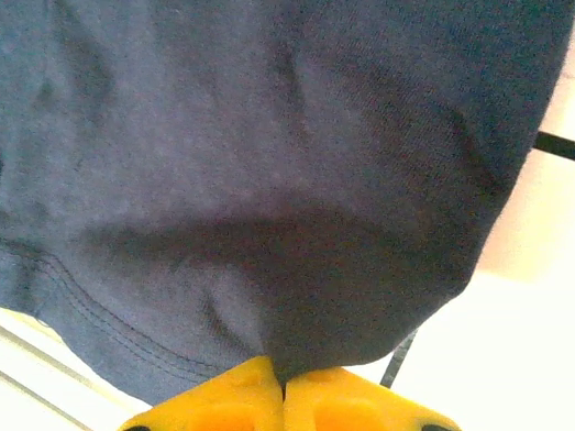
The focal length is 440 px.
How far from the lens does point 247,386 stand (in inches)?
2.95

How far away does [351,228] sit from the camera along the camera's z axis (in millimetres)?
114

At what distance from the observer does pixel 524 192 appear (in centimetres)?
10.3

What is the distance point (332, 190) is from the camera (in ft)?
0.37

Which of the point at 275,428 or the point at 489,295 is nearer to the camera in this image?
the point at 275,428

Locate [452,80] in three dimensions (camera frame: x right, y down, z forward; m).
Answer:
(0.037, -0.030, 0.098)

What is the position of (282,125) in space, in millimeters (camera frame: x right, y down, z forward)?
(-1, -23, 112)

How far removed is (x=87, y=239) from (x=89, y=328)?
0.100 feet

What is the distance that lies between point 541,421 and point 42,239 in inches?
6.60

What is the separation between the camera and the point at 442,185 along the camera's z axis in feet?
0.34

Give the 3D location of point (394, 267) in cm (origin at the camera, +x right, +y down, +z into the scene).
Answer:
(2.7, 1.3, 11.0)

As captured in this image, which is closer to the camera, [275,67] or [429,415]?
[429,415]

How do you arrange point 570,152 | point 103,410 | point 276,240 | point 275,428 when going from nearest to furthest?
1. point 275,428
2. point 570,152
3. point 276,240
4. point 103,410

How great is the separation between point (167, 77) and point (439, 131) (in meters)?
0.07

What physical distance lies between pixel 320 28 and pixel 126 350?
0.375 ft

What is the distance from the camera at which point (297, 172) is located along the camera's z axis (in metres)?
0.11

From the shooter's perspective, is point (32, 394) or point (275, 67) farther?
point (32, 394)

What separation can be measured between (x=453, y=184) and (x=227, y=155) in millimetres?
59

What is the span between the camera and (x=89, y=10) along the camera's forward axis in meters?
0.13

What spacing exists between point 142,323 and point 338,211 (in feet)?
0.24

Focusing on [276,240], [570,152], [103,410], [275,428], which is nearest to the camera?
[275,428]

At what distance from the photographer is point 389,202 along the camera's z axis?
0.11 m

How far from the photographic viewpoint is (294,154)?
4.44 inches
